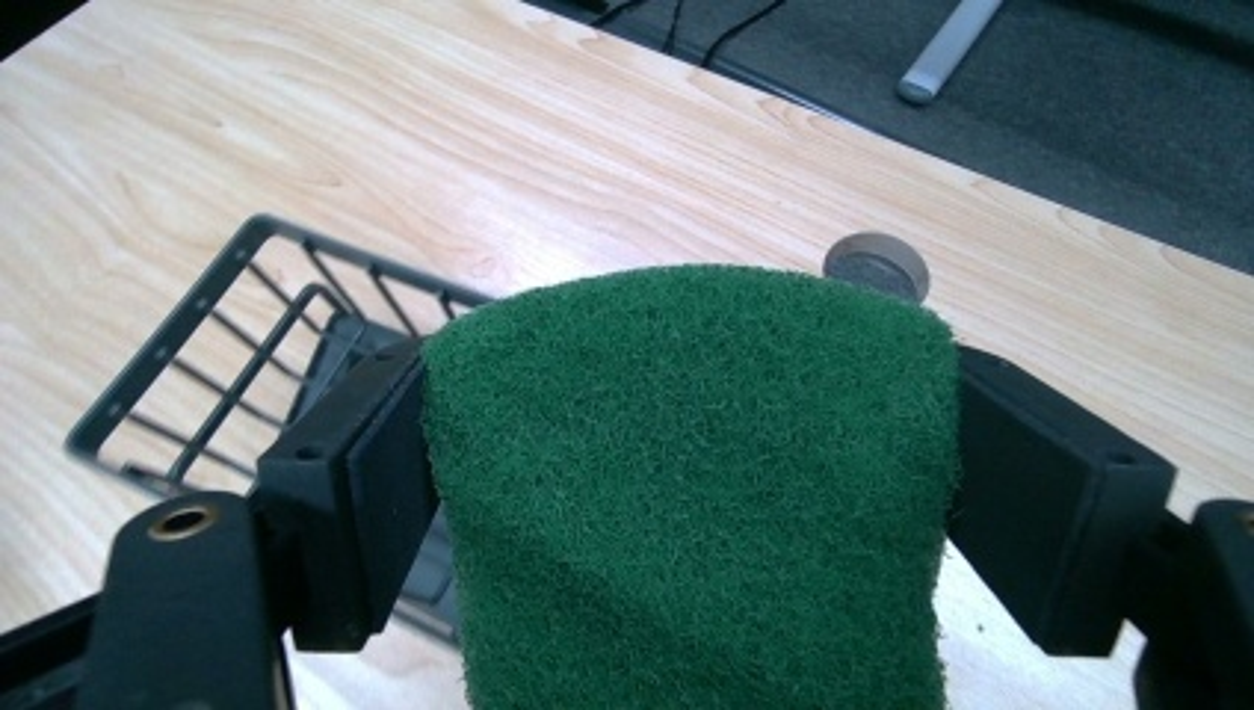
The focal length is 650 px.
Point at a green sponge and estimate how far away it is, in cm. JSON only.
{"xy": [690, 418], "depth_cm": 8.0}
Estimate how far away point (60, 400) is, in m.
0.305
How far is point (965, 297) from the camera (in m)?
0.304
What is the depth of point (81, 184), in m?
0.365
